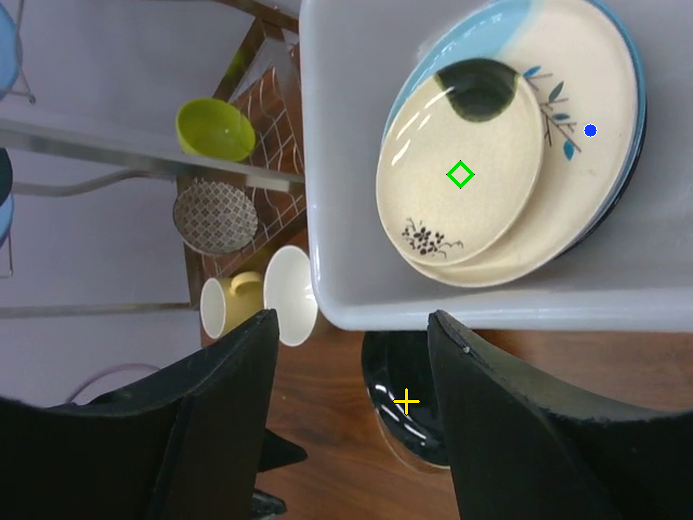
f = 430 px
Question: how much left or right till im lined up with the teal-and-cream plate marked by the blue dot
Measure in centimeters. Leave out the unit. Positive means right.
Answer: 14.3

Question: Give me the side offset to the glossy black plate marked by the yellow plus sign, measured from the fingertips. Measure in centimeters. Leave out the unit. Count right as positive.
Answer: 5.2

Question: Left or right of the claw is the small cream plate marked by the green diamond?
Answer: right

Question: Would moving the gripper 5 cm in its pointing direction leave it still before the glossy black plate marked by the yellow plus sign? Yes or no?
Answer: yes

